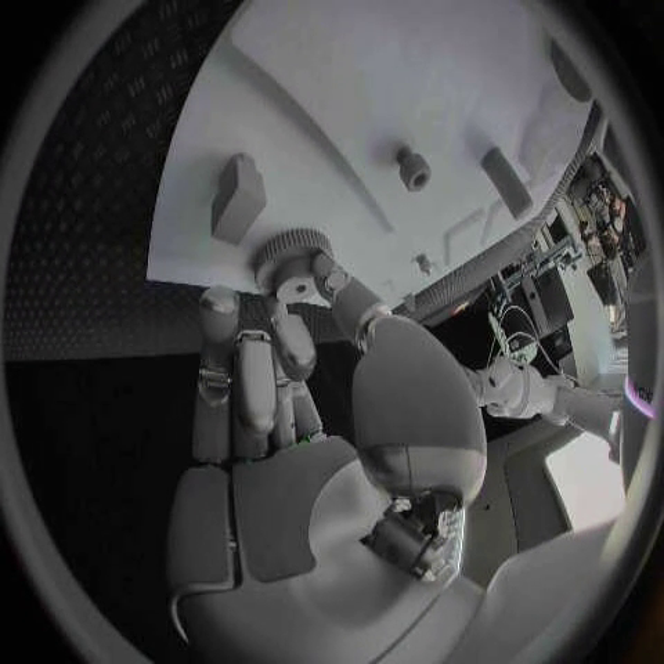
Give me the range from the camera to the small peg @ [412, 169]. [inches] 2.5 in
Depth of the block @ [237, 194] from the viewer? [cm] 4.9 cm
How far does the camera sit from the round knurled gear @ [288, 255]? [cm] 11.2 cm
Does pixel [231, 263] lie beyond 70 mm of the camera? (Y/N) Y
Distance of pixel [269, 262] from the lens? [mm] 109 mm
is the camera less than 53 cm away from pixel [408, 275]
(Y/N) Y
